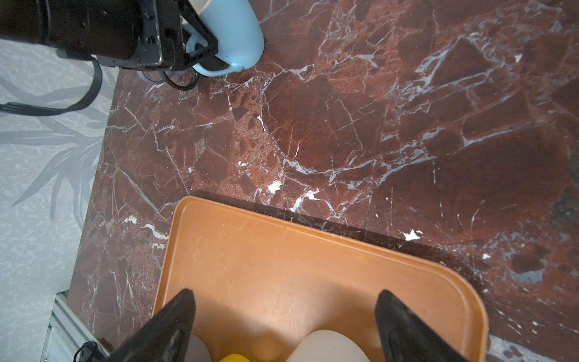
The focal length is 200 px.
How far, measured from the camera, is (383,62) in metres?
0.22

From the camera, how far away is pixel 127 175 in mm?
451

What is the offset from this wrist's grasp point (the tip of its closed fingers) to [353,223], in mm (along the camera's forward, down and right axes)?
(121, -10, 77)

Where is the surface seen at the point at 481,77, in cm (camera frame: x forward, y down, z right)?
(18.2, -8.8, 17.8)

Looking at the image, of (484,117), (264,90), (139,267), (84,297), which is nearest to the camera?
(484,117)

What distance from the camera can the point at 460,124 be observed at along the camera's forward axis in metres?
0.18

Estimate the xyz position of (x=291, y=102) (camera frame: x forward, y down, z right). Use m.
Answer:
(0.273, -0.101, 0.013)

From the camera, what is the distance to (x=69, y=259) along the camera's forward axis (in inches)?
21.75

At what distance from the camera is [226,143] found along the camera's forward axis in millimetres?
321

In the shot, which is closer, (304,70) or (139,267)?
(304,70)

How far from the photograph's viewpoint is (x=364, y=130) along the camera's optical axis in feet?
0.73

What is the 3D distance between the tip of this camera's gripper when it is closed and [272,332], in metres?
0.18

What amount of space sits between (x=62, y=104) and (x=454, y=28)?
31.00 inches

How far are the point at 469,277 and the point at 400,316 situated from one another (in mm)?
146

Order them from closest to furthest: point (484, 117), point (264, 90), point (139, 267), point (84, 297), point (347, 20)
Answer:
1. point (484, 117)
2. point (347, 20)
3. point (264, 90)
4. point (139, 267)
5. point (84, 297)

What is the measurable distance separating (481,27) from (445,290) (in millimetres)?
223

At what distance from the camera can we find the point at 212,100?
351 mm

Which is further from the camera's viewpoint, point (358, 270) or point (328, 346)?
point (358, 270)

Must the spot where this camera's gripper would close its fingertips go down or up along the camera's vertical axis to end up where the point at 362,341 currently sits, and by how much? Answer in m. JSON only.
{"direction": "down", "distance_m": 0.091}

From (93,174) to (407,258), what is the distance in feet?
2.51

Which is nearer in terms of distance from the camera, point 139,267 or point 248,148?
point 248,148

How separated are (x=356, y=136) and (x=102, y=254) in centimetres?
57.0

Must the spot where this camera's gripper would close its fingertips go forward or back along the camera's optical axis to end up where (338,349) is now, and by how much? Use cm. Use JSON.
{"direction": "forward", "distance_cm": 8.3}

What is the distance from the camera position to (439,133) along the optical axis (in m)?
0.19

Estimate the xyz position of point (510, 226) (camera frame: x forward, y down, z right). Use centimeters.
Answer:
(16.0, 3.2, 18.0)

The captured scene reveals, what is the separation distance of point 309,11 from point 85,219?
669 millimetres

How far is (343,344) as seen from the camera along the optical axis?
0.612 ft
